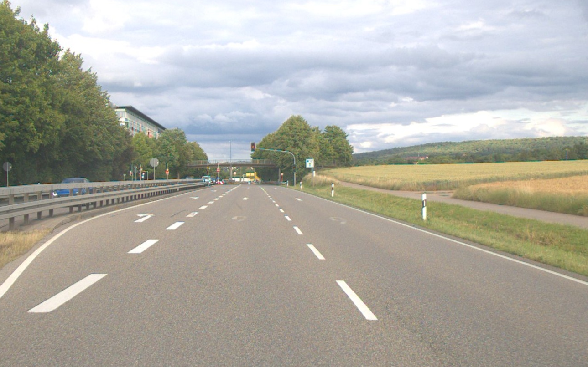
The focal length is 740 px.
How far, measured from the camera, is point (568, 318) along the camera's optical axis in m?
8.25

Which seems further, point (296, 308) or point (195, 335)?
point (296, 308)

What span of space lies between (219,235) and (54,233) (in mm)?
4402

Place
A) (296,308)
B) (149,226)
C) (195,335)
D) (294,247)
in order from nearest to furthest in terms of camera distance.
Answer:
(195,335) → (296,308) → (294,247) → (149,226)

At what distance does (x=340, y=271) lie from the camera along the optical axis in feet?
39.3

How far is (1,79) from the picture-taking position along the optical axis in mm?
50296

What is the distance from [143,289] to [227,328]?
2.75 m

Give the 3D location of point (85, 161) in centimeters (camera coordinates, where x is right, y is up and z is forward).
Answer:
(-2216, 218, 7695)

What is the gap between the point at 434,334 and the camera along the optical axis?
726 centimetres

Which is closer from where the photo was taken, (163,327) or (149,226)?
(163,327)

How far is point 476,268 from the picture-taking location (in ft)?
41.3

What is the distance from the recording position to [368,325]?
7.69 m

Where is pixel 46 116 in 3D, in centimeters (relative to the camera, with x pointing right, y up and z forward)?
(-1793, 459, 5230)

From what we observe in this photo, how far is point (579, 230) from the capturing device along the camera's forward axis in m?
24.2

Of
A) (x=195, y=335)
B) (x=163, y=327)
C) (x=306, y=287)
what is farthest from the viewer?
(x=306, y=287)

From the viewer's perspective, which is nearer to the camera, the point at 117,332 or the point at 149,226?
the point at 117,332

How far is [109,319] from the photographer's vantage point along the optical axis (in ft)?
25.2

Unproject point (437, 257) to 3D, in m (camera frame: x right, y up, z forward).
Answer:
(2.72, -1.35, 14.20)

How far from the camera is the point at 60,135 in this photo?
2400 inches

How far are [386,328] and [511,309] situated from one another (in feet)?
6.63

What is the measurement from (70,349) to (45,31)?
53567 millimetres

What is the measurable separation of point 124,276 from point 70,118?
52.6 meters

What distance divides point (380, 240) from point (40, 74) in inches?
1749
